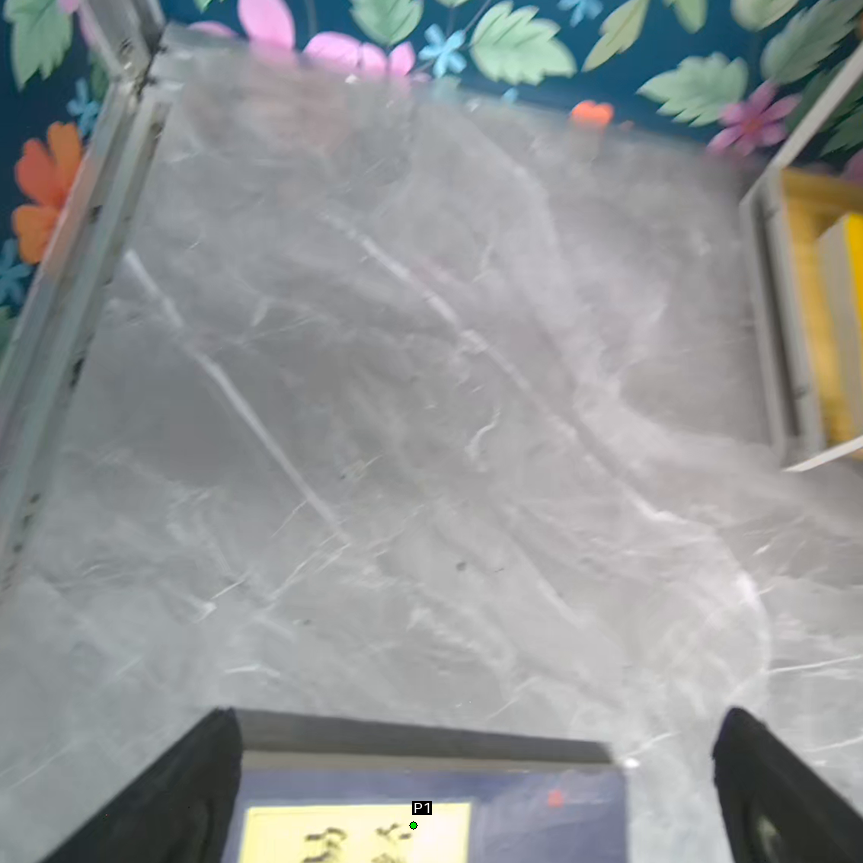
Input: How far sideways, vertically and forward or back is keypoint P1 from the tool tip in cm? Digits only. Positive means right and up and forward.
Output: -2.7, -14.5, 6.7
